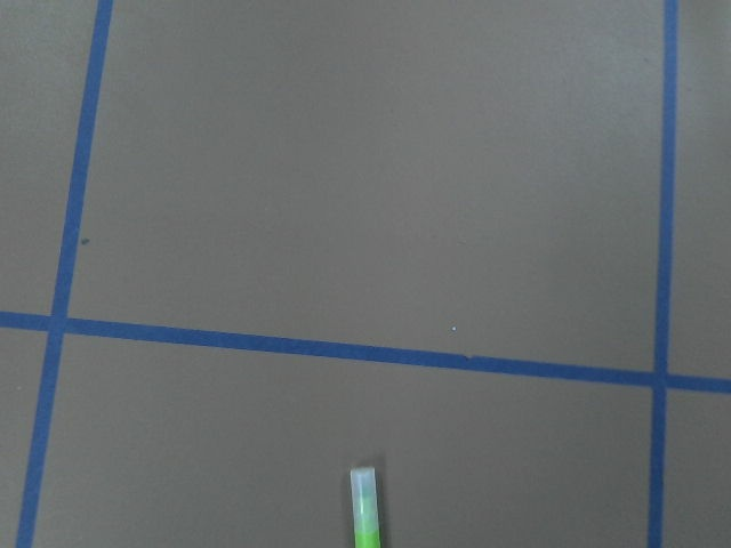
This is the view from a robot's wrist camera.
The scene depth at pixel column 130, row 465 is 0.336 m.
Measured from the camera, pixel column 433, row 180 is 0.365 m away.
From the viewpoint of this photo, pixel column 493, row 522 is 0.347 m away.
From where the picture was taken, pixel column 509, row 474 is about 0.351 m away.
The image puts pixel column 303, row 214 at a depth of 0.357 m.
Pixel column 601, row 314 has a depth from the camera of 0.365 m.
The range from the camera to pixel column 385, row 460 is 0.347 m.
